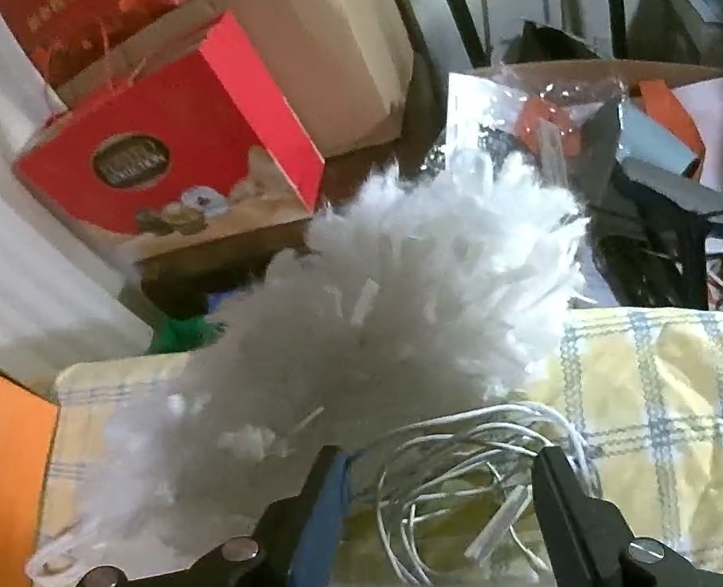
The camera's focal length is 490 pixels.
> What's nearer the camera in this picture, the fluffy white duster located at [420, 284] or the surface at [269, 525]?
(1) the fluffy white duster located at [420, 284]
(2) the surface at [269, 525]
(2) the surface at [269, 525]
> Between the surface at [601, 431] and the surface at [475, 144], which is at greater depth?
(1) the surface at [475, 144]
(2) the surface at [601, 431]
(1) the surface at [475, 144]
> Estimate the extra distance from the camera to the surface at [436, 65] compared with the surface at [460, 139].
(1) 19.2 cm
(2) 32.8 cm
(2) 32.8 cm
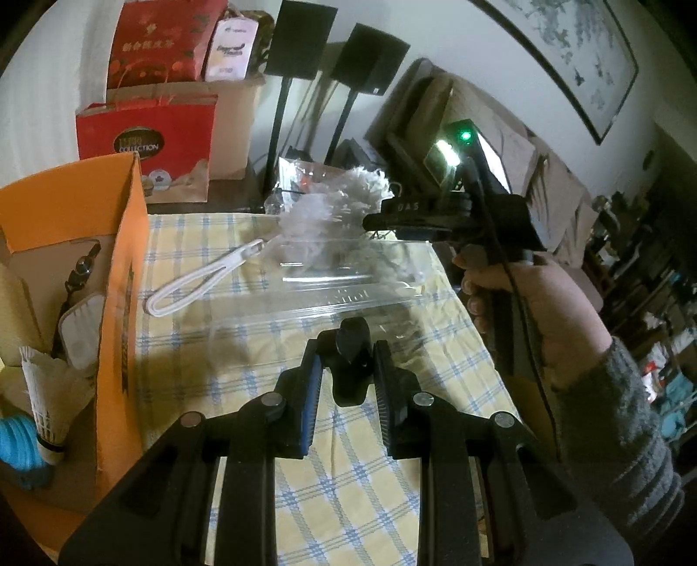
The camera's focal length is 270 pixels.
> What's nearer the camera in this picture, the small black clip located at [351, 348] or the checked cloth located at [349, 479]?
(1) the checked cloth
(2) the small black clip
(2) the small black clip
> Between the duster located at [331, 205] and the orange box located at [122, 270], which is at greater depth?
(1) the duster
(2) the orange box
(1) the duster
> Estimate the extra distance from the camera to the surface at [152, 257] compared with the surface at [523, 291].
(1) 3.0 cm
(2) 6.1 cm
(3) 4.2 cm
(2) 6.1 cm
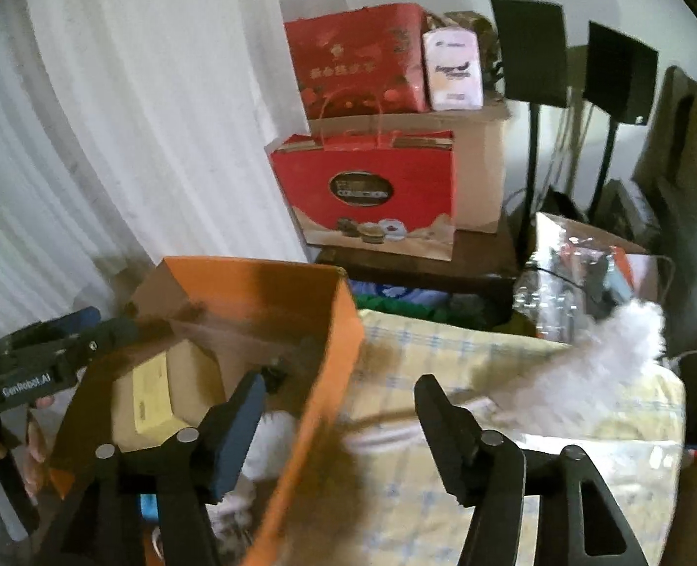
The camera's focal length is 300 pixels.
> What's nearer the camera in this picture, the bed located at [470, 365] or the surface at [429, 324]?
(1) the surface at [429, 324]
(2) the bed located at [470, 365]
(2) the bed located at [470, 365]
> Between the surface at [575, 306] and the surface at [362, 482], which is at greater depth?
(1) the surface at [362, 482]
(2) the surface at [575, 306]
(2) the surface at [575, 306]
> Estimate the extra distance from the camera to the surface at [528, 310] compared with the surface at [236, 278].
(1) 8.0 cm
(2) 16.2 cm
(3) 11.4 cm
(3) 11.4 cm
